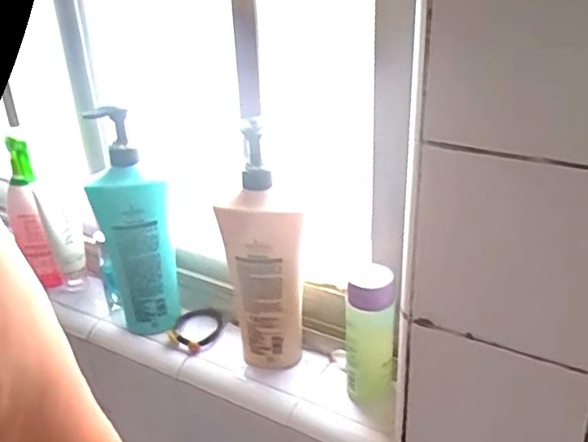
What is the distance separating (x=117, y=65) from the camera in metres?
0.72

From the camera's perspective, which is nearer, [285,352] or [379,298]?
[379,298]

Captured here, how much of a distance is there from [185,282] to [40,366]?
1.583ft

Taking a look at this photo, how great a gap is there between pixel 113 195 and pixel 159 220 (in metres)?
0.06

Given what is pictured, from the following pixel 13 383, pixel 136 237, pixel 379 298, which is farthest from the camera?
pixel 136 237

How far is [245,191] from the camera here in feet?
1.89

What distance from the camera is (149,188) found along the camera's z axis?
0.65m

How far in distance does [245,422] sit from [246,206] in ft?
0.81

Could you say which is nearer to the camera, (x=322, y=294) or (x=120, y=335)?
(x=322, y=294)

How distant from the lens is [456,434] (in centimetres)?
51.4

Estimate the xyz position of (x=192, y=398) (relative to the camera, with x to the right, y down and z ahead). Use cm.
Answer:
(-11.7, 20.5, 69.4)

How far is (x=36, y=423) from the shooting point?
0.29 metres

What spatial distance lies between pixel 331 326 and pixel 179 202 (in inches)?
9.48

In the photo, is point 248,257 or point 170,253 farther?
point 170,253

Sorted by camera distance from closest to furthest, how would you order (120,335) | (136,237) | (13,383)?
(13,383) < (136,237) < (120,335)

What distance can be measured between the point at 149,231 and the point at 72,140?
8.77 inches

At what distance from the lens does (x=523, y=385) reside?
458mm

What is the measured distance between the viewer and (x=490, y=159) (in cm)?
40.0

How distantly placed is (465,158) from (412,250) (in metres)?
0.09

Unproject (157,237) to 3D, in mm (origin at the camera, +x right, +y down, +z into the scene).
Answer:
(-157, 19, 696)

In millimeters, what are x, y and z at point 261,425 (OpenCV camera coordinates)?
(-35, 220, 649)

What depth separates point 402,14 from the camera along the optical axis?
0.45m

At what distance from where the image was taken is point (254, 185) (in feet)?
1.92
